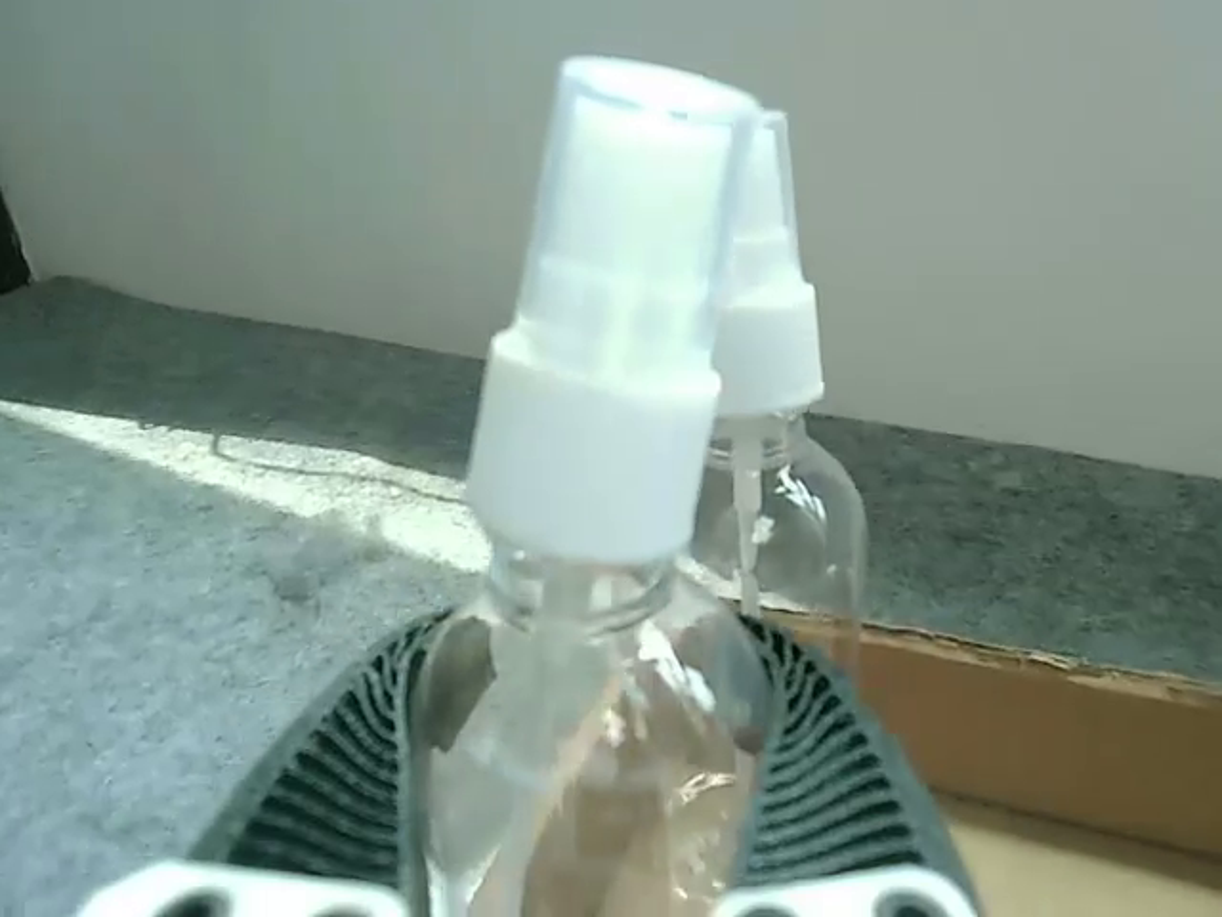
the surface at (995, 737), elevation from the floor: 2.2 cm
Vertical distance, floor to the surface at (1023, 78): 12.7 cm
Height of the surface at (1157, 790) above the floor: 1.8 cm
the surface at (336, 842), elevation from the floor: 9.5 cm
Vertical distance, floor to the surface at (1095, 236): 7.9 cm
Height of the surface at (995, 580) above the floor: 0.0 cm
